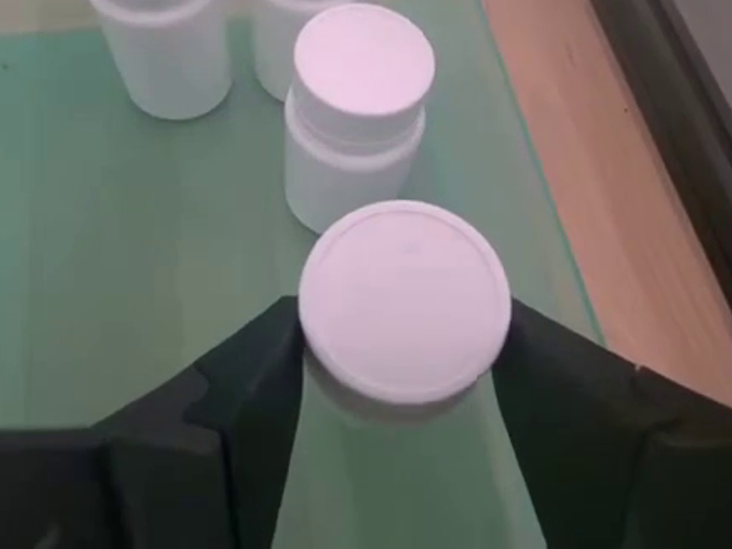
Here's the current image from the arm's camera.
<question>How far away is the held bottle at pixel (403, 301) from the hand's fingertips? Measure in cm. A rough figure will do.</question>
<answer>2</answer>
